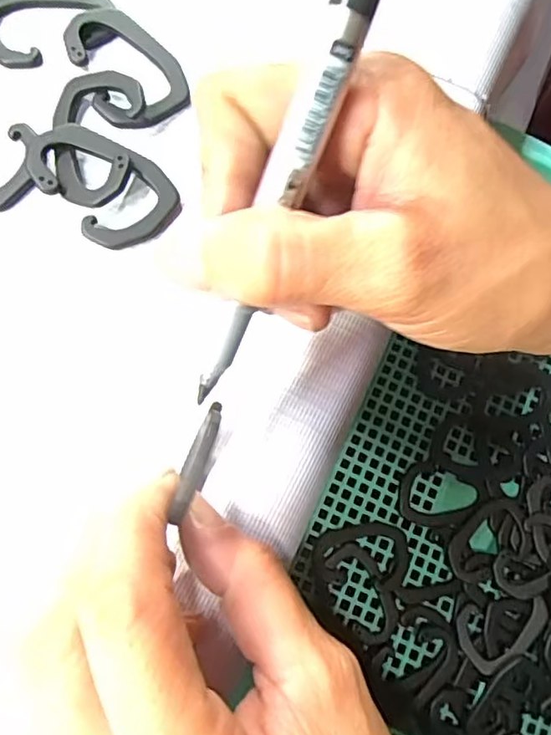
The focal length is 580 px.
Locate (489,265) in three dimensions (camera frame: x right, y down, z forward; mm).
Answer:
(46, -22, 126)

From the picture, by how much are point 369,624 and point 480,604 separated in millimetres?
63

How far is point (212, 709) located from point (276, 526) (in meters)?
0.070

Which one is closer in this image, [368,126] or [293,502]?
[368,126]

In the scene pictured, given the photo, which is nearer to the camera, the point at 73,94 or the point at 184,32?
the point at 73,94

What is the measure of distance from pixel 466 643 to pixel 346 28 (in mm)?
307

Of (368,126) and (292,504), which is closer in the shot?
(368,126)

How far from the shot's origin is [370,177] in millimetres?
132

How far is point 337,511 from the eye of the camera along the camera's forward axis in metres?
0.326

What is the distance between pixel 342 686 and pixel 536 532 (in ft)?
0.778

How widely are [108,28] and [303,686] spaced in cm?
23.2

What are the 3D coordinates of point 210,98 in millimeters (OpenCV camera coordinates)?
(-15, -61, 131)

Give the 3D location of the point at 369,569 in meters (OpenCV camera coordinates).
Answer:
(0.052, 0.110, 0.317)

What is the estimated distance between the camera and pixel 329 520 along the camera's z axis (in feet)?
1.059

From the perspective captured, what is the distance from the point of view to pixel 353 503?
0.328 meters

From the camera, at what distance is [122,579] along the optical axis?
0.368ft

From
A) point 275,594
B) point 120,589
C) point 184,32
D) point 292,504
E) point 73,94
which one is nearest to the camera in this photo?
point 120,589

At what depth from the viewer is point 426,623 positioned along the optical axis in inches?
12.47

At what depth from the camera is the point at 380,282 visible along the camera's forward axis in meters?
0.120

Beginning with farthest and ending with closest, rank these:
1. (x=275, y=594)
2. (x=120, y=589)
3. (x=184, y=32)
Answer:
(x=184, y=32) > (x=275, y=594) > (x=120, y=589)

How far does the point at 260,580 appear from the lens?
0.454 feet

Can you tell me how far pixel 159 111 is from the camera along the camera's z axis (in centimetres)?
21.4

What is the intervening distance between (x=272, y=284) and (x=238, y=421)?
0.239 feet
